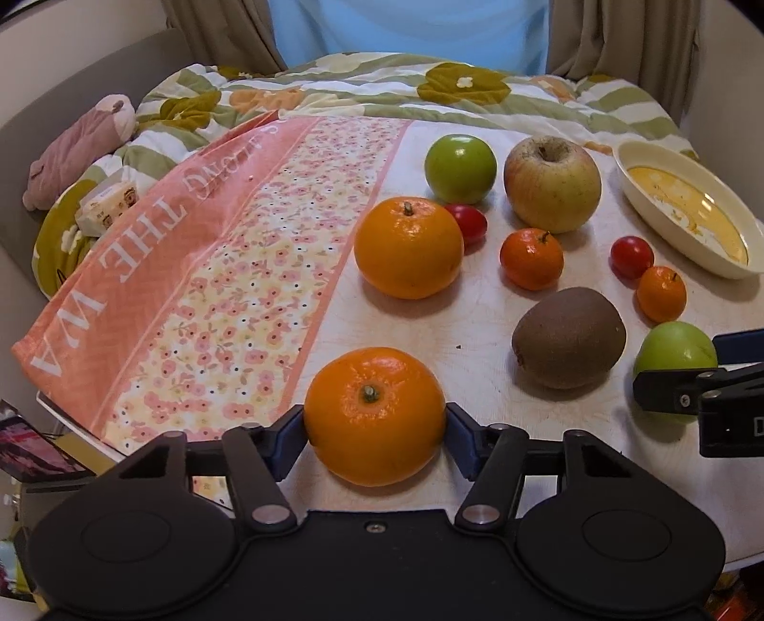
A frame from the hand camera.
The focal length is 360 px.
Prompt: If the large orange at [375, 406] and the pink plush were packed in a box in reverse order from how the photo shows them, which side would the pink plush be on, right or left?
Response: right

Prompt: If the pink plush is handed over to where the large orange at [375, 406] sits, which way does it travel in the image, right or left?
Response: right

